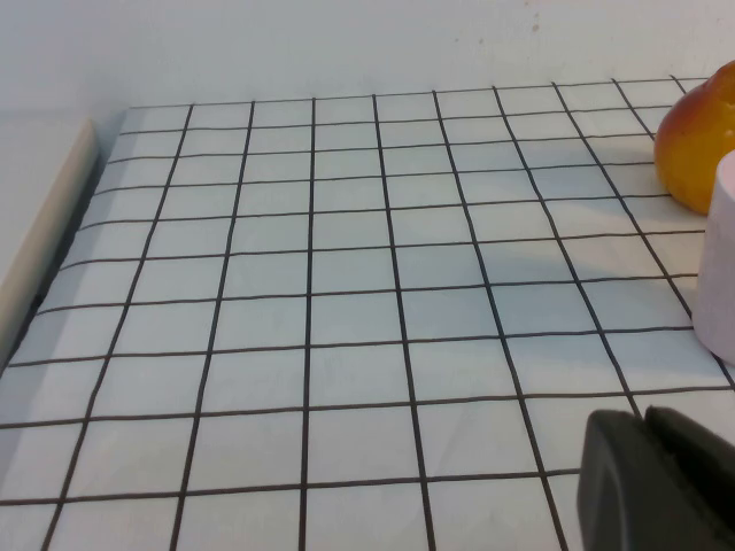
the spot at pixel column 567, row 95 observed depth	54.4 cm
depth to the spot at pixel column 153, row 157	48.5 cm
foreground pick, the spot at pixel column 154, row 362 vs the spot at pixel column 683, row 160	the spot at pixel column 154, row 362
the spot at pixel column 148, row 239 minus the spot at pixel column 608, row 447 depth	31.0 cm
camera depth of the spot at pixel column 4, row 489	28.3 cm
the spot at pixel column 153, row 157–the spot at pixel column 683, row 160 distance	33.9 cm
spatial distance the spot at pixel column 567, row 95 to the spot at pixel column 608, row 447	48.8 cm
